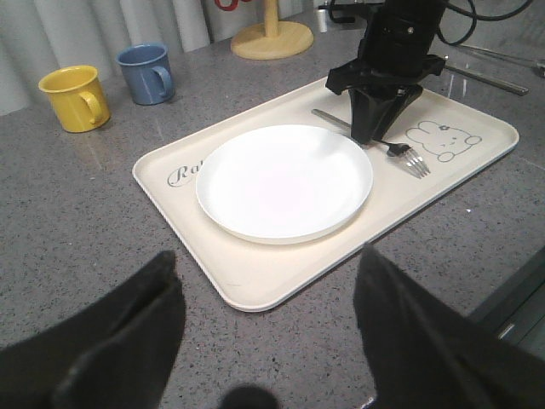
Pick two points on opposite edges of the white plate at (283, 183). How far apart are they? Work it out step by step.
Real size ≈ 18.1 cm
Edges: (196, 189), (372, 179)
Size in pixels = sqrt((372 - 196)^2 + (189 - 179)^2) = 176 px
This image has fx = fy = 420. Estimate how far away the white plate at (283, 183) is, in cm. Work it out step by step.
Depth = focal length * real size / size in pixels = 420 * 18.1 / 176 = 43.2 cm
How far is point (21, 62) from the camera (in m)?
0.656
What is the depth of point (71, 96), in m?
0.548
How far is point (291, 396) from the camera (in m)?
0.285
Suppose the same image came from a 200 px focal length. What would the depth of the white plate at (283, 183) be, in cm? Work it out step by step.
Depth = focal length * real size / size in pixels = 200 * 18.1 / 176 = 20.6 cm
